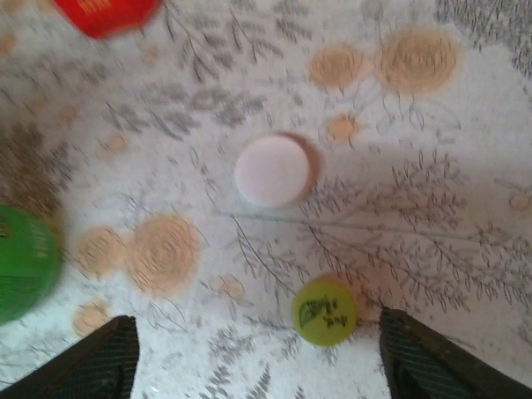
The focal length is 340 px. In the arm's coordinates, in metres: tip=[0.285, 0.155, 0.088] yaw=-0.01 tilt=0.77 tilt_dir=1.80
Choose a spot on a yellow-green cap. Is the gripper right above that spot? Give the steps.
Yellow-green cap: at (323, 308)
Spot straight below the gripper: (290, 322)
Offset right in the image ≈ 0.016 m
Offset up in the image ≈ 0.006 m
Image right, in the arm's axes = (cos(yaw), sin(yaw)) = (cos(-0.01), sin(-0.01)) = (1.000, -0.010)
Image up, in the arm's axes = (-sin(yaw), cos(yaw)) = (0.010, 1.000)
Move = offset right × image right + offset up × image up = 0.016 × (1.000, -0.010) + 0.006 × (0.010, 1.000) = (0.016, 0.006) m
New position = tip + move = (0.285, 0.155) + (0.016, 0.006) = (0.301, 0.161) m
Distance to move = √(0.016² + 0.006²) = 0.017 m
Lined up (within 0.02 m)? 0.017 < 0.02, so yes
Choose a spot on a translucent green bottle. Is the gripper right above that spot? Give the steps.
Translucent green bottle: at (14, 260)
Spot straight below the gripper: (290, 322)
Offset right in the image ≈ -0.134 m
Offset up in the image ≈ 0.031 m
Image right, in the arm's axes = (cos(yaw), sin(yaw)) = (cos(-0.01), sin(-0.01)) = (1.000, -0.010)
Image up, in the arm's axes = (-sin(yaw), cos(yaw)) = (0.010, 1.000)
Move = offset right × image right + offset up × image up = -0.134 × (1.000, -0.010) + 0.031 × (0.010, 1.000) = (-0.134, 0.032) m
New position = tip + move = (0.285, 0.155) + (-0.134, 0.032) = (0.151, 0.187) m
Distance to move = √((-0.134)² + 0.032²) = 0.138 m
Lined up (within 0.02 m)? 0.138 ≥ 0.02, so no
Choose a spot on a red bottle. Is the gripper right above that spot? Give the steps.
Red bottle: at (100, 18)
Spot straight below the gripper: (290, 322)
Offset right in the image ≈ -0.107 m
Offset up in the image ≈ 0.181 m
Image right, in the arm's axes = (cos(yaw), sin(yaw)) = (cos(-0.01), sin(-0.01)) = (1.000, -0.010)
Image up, in the arm's axes = (-sin(yaw), cos(yaw)) = (0.010, 1.000)
Move = offset right × image right + offset up × image up = -0.107 × (1.000, -0.010) + 0.181 × (0.010, 1.000) = (-0.105, 0.182) m
New position = tip + move = (0.285, 0.155) + (-0.105, 0.182) = (0.180, 0.337) m
Distance to move = √((-0.105)² + 0.182²) = 0.210 m
Lined up (within 0.02 m)? 0.210 ≥ 0.02, so no
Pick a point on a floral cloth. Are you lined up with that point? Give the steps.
Floral cloth: at (129, 127)
Spot straight below the gripper: (290, 322)
Offset right in the image ≈ -0.096 m
Offset up in the image ≈ 0.116 m
Image right, in the arm's axes = (cos(yaw), sin(yaw)) = (cos(-0.01), sin(-0.01)) = (1.000, -0.010)
Image up, in the arm's axes = (-sin(yaw), cos(yaw)) = (0.010, 1.000)
Move = offset right × image right + offset up × image up = -0.096 × (1.000, -0.010) + 0.116 × (0.010, 1.000) = (-0.095, 0.117) m
New position = tip + move = (0.285, 0.155) + (-0.095, 0.117) = (0.190, 0.272) m
Distance to move = √((-0.095)² + 0.117²) = 0.151 m
Lined up (within 0.02 m)? 0.151 ≥ 0.02, so no
